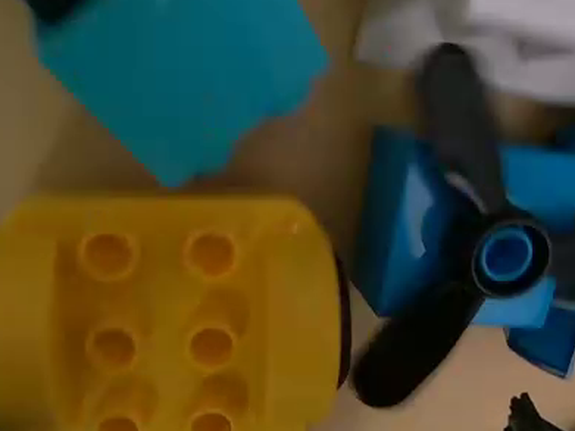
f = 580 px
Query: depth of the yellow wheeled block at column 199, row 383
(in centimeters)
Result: 8.7 centimeters
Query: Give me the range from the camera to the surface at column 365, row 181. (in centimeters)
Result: 11.9 centimeters
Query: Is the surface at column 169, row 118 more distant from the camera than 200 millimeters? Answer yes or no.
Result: no
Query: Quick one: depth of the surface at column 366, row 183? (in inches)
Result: 4.6 inches
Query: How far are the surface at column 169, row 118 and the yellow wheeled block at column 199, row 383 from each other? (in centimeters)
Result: 4.0 centimeters
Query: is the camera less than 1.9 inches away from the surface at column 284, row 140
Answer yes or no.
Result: no
